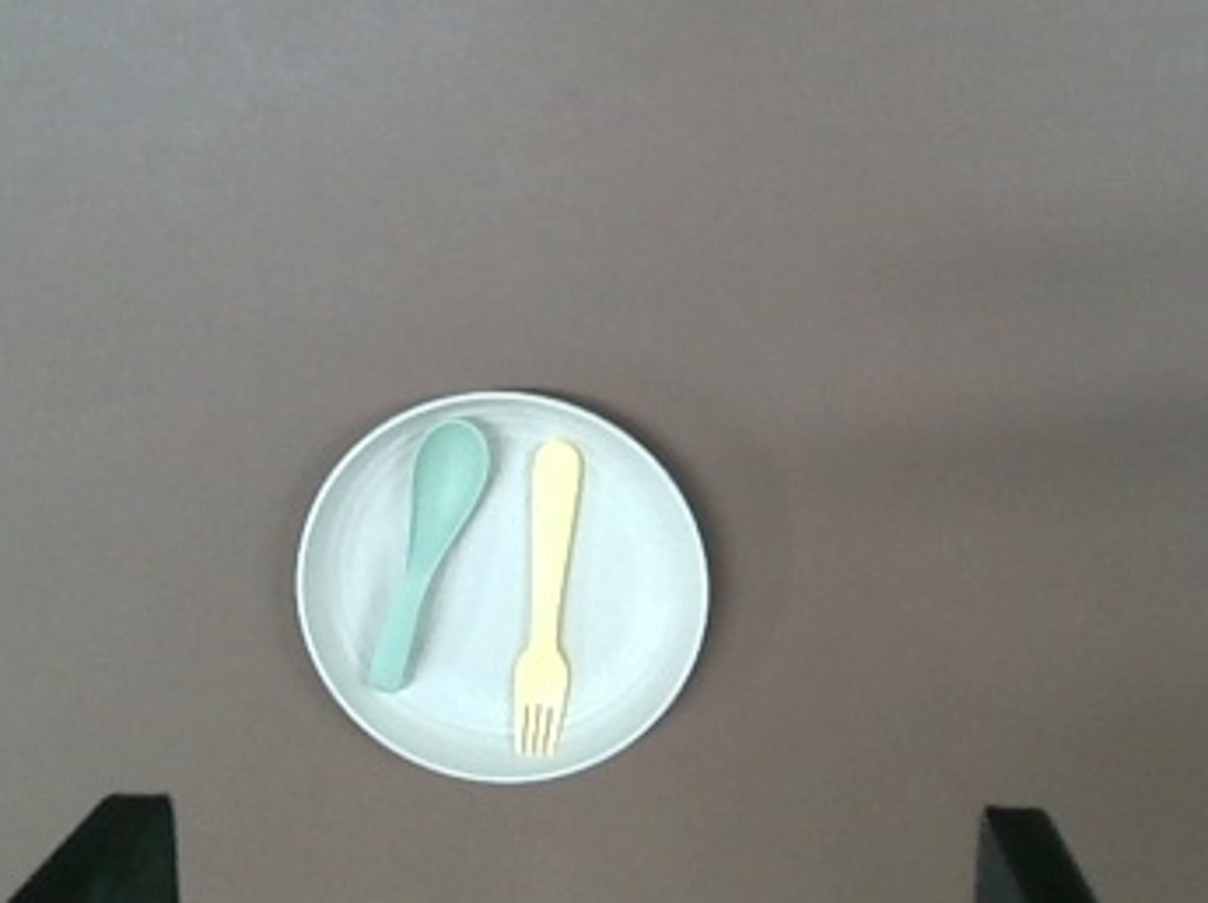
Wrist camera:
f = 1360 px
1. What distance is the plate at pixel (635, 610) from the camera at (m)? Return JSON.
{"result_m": 0.678}
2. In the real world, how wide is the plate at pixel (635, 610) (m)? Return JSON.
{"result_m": 0.199}
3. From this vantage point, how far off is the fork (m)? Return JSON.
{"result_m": 0.660}
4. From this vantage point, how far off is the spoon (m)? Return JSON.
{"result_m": 0.652}
